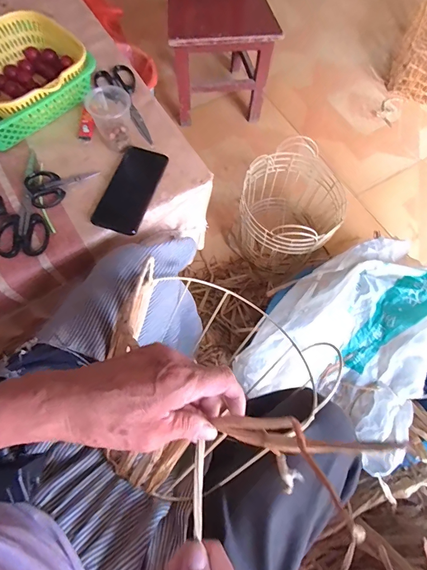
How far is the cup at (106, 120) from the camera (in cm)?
56.5
